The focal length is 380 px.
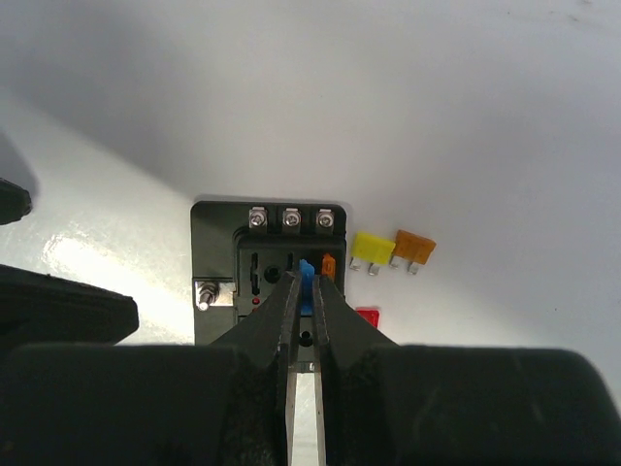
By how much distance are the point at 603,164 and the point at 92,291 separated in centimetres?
22.1

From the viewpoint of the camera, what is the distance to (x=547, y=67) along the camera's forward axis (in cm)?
16.8

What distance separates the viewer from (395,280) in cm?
18.8

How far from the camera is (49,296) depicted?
0.095 m

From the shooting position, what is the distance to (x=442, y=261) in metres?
0.188

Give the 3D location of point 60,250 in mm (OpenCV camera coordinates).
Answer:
(-117, 7, 174)

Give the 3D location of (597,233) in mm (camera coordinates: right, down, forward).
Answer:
(143, -1, 190)

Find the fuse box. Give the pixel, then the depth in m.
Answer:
(215, 252), 0.174 m

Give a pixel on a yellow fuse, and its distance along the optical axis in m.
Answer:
[372, 249], 0.180 m

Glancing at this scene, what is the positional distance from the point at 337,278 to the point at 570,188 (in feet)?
0.401

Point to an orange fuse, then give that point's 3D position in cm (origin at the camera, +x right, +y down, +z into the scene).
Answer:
[328,264], at (0.6, 1.2, 16.2)

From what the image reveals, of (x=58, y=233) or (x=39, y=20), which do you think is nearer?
(x=39, y=20)

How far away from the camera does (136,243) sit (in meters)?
0.175

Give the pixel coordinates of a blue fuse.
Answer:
(307, 277)

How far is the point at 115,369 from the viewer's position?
0.105 ft

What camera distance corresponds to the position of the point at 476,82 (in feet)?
0.551

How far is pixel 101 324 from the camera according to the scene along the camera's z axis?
4.40 inches

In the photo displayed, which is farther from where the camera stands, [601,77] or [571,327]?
[571,327]

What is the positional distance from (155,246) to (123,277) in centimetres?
2.2

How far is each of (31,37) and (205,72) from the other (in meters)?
0.070

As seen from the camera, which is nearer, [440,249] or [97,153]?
[97,153]
